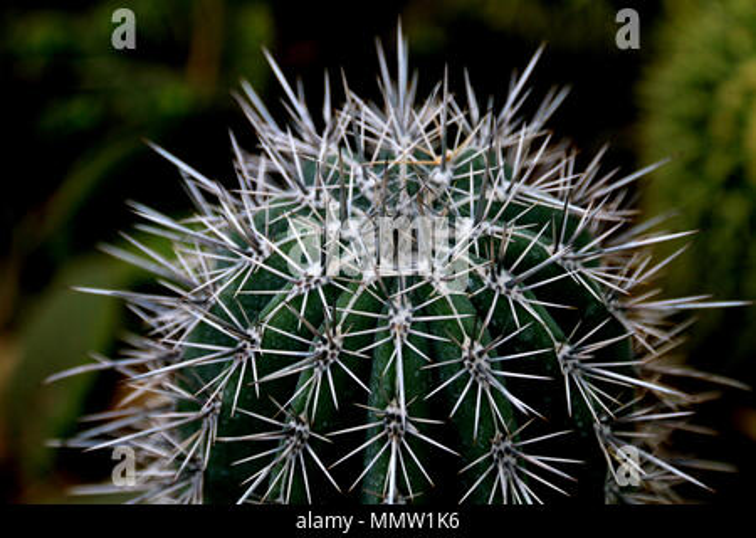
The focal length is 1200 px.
**So how far away from us is the cactus crown in this picture?**
Close to 37.0 centimeters.

**Distance of the spot at x=296, y=453 from the lens?**
It's roughly 36.8 centimeters from the lens.

**From the camera, how far is the spot at x=336, y=431?**
About 37.1 centimeters.

**Distance of the spot at x=325, y=295 from the lens?**
Somewhere near 38.2 centimeters.

**Report the point-to-point distance between the cactus crown at x=402, y=315 and the spot at x=415, y=357.**
Roughly 1.4 centimeters.

**Report the point-to-point distance between the spot at x=336, y=431 and the spot at x=325, y=295.**
4.4 centimeters or so.

**Distance of the spot at x=415, y=357 from the lens?**
Close to 36.9 centimeters.

